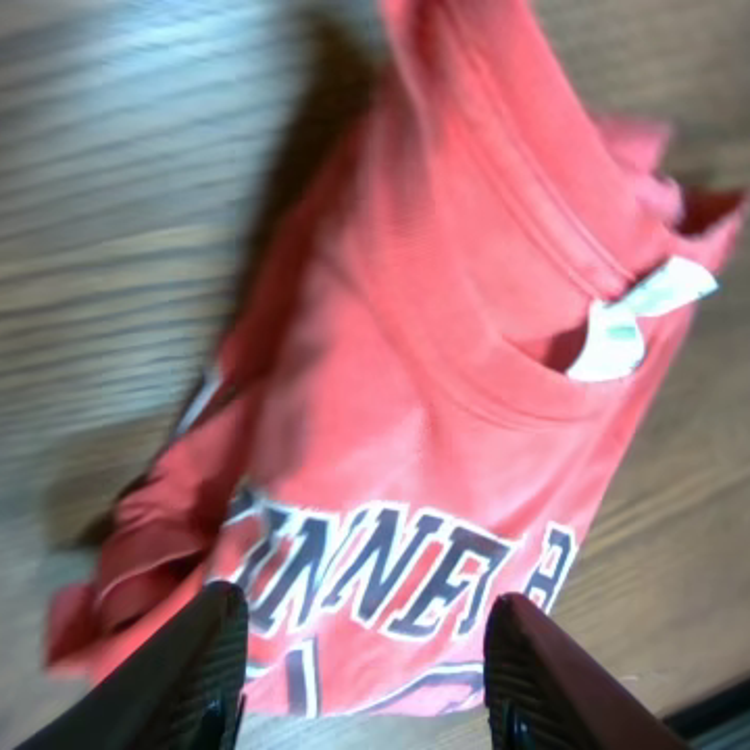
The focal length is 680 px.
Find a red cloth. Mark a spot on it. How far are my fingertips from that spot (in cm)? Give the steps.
Where the fingertips would meet: at (363, 616), depth ~ 9.5 cm
Red cloth: at (380, 486), depth ~ 19.4 cm
Ahead = object depth - fingertip depth = 19.4 - 9.5 = 9.9 cm
Right of the fingertips ~ 0.4 cm
Down from the fingertips ~ -0.2 cm
Distance = sqrt(ahead**2 + right**2 + down**2) = sqrt(9.9**2 + 0.4**2 + (-0.2)**2) = 9.9 cm
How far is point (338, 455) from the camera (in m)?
0.185
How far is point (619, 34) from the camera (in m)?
0.222
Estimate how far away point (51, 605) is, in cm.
23.2
